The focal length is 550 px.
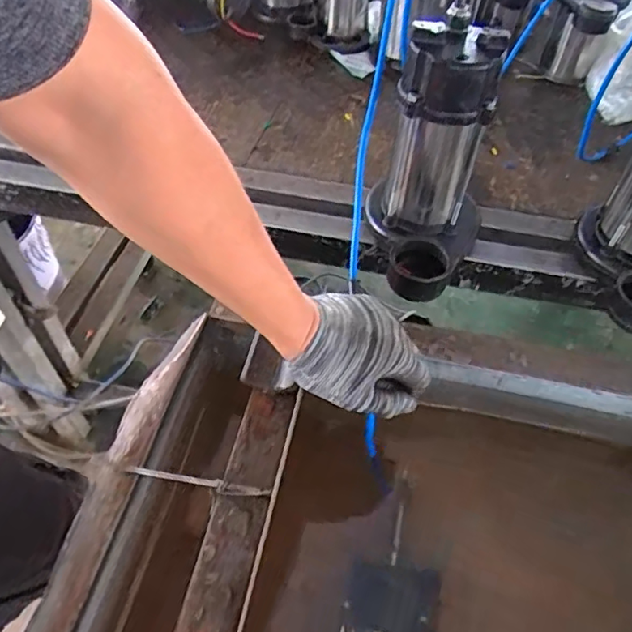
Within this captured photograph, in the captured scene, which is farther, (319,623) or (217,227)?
(319,623)

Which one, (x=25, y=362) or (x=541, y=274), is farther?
(x=25, y=362)

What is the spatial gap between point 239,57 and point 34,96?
77.5 cm

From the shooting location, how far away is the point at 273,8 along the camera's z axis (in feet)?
3.234

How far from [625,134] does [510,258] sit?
0.375 m

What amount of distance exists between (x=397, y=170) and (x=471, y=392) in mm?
255

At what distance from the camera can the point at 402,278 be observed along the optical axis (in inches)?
22.15

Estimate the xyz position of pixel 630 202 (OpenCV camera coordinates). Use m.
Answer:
(0.346, -0.124, 0.571)

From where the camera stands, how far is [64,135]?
298mm

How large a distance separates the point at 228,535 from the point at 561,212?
550 mm

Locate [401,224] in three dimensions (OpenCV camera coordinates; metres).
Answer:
(0.098, -0.105, 0.612)

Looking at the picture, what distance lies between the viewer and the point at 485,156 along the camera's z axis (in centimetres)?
77.2

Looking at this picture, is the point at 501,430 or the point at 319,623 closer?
the point at 319,623

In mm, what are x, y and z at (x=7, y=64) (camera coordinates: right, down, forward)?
(-139, -114, 248)

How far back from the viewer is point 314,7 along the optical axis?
3.313ft

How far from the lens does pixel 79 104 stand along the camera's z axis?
11.30 inches

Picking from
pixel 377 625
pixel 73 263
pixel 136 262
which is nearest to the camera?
pixel 377 625

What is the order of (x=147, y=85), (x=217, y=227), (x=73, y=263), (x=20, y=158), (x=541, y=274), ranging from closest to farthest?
(x=147, y=85) < (x=217, y=227) < (x=541, y=274) < (x=20, y=158) < (x=73, y=263)

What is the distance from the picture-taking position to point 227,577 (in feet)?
1.429

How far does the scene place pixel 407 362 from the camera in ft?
1.548

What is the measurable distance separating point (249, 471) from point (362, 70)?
2.357 ft

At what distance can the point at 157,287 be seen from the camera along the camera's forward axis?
1.575 m

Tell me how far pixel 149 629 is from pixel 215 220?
623 mm
